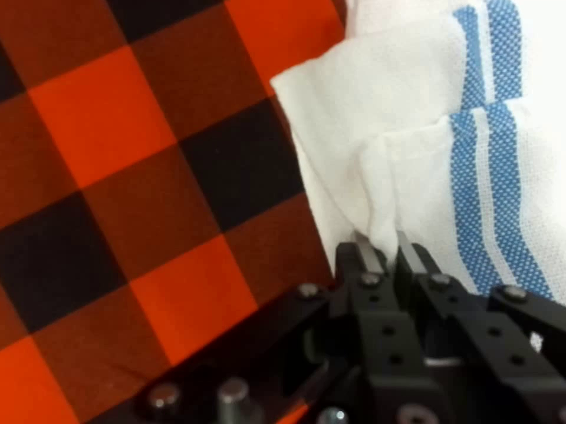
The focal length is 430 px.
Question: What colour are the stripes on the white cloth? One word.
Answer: Blue

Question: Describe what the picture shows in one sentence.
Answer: A dark robotic gripper is pinching a folded white cloth with blue stripes, next to a red and black checked fabric.

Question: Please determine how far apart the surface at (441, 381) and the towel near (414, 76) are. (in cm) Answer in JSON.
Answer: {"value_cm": 9.6}

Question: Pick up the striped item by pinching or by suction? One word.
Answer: Pinching

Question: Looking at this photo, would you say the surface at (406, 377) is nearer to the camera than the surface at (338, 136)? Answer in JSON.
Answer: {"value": true}

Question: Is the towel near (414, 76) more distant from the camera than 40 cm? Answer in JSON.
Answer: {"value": false}

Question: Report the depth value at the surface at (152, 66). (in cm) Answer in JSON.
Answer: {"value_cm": 16.7}

